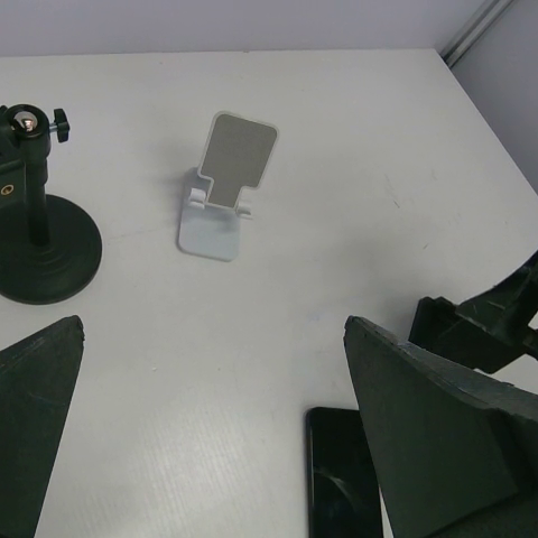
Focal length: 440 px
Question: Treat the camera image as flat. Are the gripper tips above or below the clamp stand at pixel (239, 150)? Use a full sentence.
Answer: The gripper tips appear below the clamp stand at pixel (239, 150) in the camera image.

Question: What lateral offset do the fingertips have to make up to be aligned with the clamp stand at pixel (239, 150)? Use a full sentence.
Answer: The horizontal offset in the image from the tool tip to the clamp stand at pixel (239, 150) is 2.1 cm to the right.

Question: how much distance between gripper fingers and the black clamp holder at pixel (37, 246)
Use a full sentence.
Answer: The black clamp holder at pixel (37, 246) sits 29.7 cm from the gripper's fingertips.

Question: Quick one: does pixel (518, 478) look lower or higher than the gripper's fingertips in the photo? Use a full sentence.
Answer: In the photo, pixel (518, 478) appears lower than the gripper's fingertips.

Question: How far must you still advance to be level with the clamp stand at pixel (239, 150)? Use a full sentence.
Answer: The axial distance from the jaws to the clamp stand at pixel (239, 150) is 27.2 cm.

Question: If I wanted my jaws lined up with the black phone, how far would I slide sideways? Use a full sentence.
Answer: Centering the tool tip on the black phone calls for a sideways translation of 11.8 cm to the right.

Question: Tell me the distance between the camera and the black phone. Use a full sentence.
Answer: The distance between the lens and the black phone is 40.3 cm.

